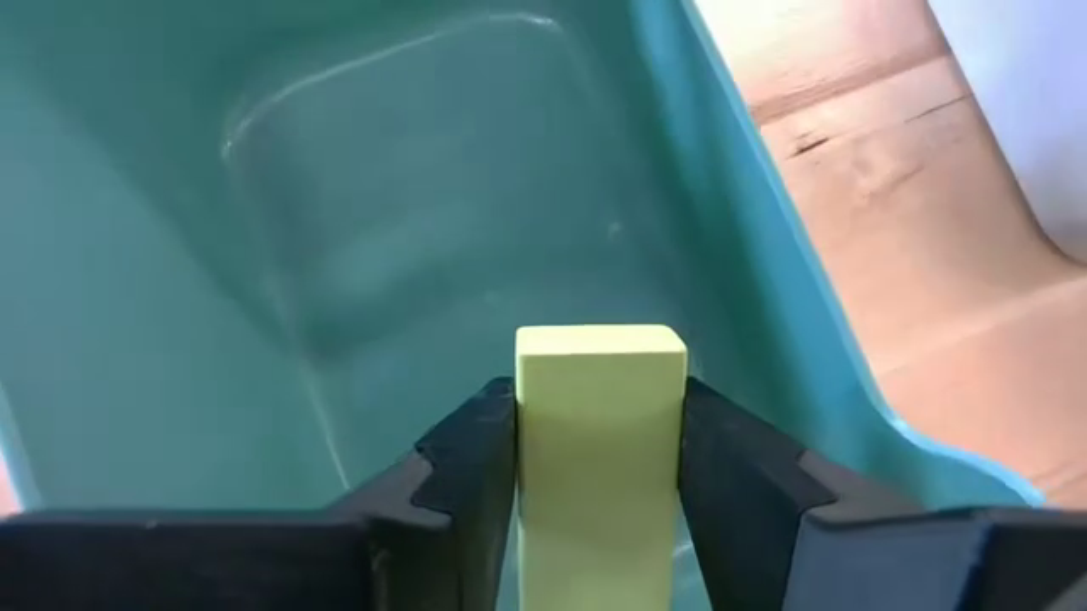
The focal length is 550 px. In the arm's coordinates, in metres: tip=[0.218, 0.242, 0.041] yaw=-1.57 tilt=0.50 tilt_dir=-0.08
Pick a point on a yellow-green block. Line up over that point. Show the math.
Yellow-green block: pixel (600, 425)
Where the gripper would land: (597, 406)
Gap right in the image ≈ -0.002 m
Gap up in the image ≈ -0.003 m
Image right, in the arm's axes = (cos(yaw), sin(yaw)) = (cos(-1.57), sin(-1.57)) = (0.001, -1.000)
Image up, in the arm's axes = (-sin(yaw), cos(yaw)) = (1.000, 0.001)
Move = gap right · image right + gap up · image up = -0.002 · (0.001, -1.000) + (-0.003) · (1.000, 0.001) = (-0.003, 0.002) m
New position = tip + move = (0.218, 0.242) + (-0.003, 0.002) = (0.215, 0.244) m
Distance to move = √((-0.003)² + 0.002²) = 0.004 m
Lined up before the move (within 0.02 m)? 0.004 < 0.02, so yes
